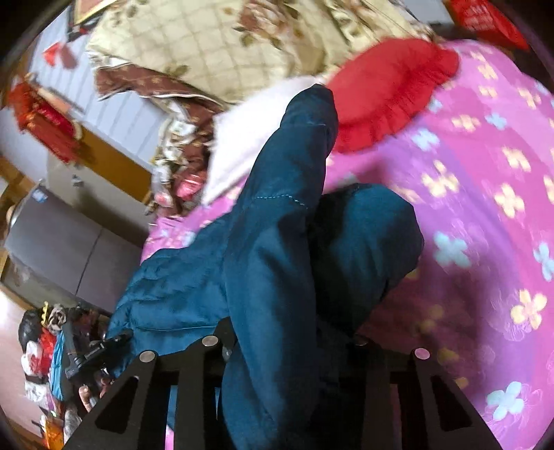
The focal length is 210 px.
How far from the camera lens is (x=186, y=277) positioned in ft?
0.835

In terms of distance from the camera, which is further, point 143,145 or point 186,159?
point 143,145

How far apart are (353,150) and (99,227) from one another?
1.636 meters

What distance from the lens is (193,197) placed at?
0.790m

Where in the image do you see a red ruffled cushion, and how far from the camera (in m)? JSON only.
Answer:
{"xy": [388, 93], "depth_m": 0.245}

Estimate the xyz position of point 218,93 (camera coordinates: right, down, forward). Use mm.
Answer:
(-224, -566, 627)

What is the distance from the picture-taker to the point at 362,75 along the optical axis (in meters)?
0.266

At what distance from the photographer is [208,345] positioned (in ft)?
0.251

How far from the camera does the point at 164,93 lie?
0.541m

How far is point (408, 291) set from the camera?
16.6cm

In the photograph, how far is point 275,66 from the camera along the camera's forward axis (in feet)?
1.739

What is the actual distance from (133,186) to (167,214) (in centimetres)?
60.4

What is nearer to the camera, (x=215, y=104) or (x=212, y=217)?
(x=212, y=217)

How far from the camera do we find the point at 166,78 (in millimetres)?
510

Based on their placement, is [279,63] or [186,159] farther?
[186,159]

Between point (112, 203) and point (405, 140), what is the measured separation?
1874mm

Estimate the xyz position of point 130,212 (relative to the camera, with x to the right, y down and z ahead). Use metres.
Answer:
(-1.198, -0.268, 1.401)
